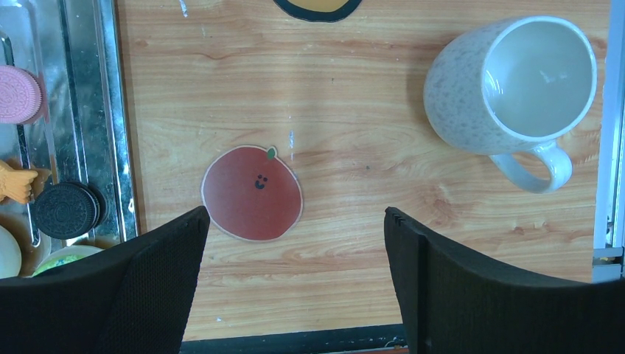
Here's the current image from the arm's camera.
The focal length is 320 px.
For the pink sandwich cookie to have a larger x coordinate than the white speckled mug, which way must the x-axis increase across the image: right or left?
left
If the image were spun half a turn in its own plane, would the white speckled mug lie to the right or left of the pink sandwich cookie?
left
